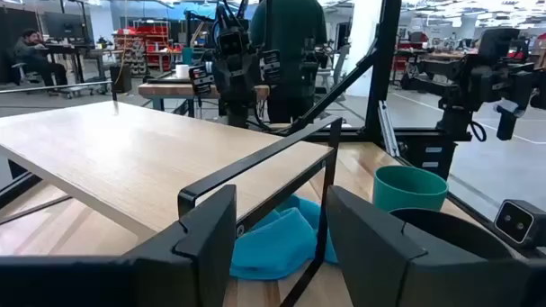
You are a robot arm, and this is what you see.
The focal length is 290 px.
Approach-axis distance from fingertips to the green cup at 405,194, please. Measure in mm.

175

Relative to the TCP, is the green cup at 405,194 off to the right? Write 1 for yes and 0 for no.

1

